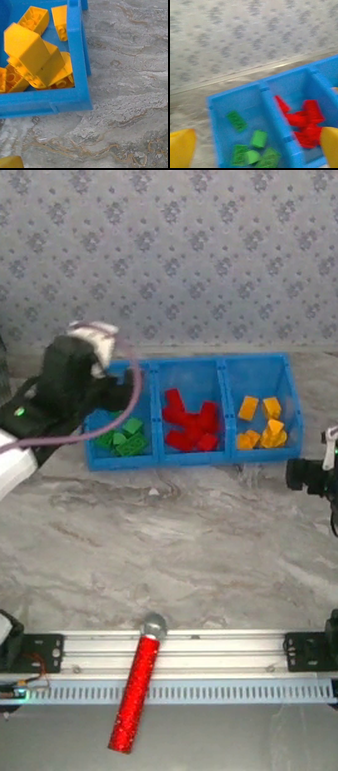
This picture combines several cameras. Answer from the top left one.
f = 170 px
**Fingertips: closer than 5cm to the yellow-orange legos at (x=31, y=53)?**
no

